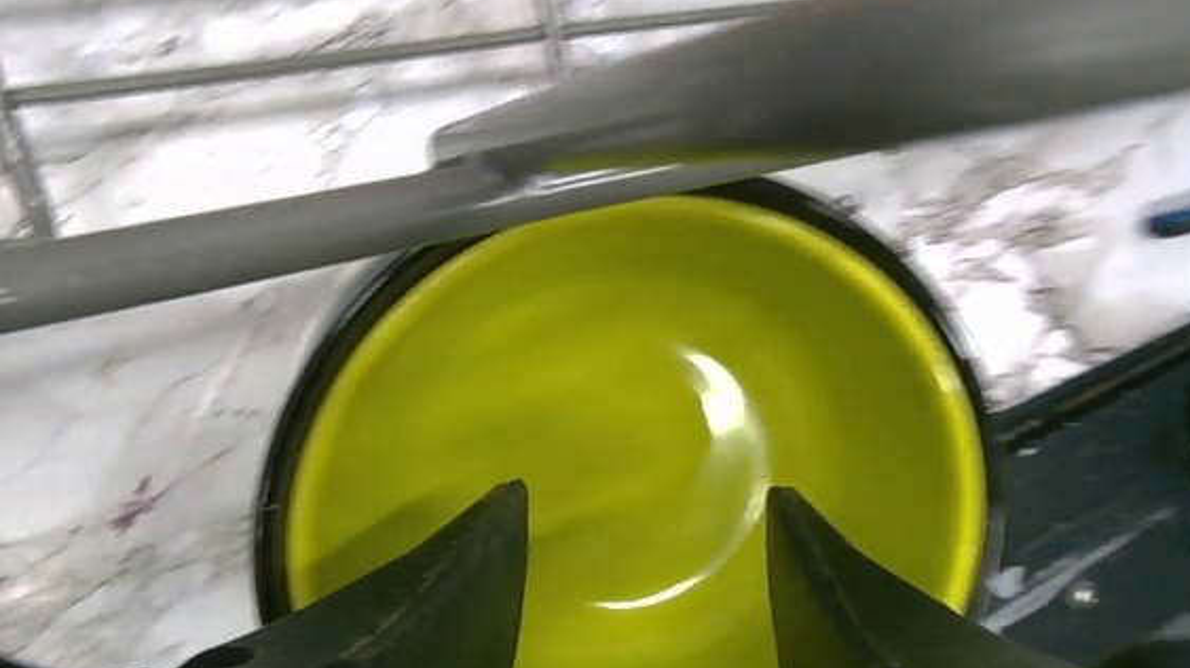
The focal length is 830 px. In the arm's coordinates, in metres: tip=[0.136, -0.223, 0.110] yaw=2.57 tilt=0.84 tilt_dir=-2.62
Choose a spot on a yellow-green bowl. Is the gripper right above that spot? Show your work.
Yellow-green bowl: pixel (660, 358)
Going straight down, the gripper lands at: (600, 478)
Error right in the picture ≈ 0.012 m
Error up in the picture ≈ 0.024 m
Picture right, in the arm's axes = (cos(yaw), sin(yaw)) = (cos(2.57), sin(2.57)) = (-0.841, 0.541)
Picture up, in the arm's axes = (-sin(yaw), cos(yaw)) = (-0.541, -0.841)
Move = error right · picture right + error up · picture up = 0.012 · (-0.841, 0.541) + 0.024 · (-0.541, -0.841) = (-0.023, -0.014) m
Target = tip + move = (0.136, -0.223) + (-0.023, -0.014) = (0.113, -0.237) m
Distance to move = √((-0.023)² + (-0.014)²) = 0.027 m
Lined up (within 0.02 m)? 0.027 ≥ 0.02, so no
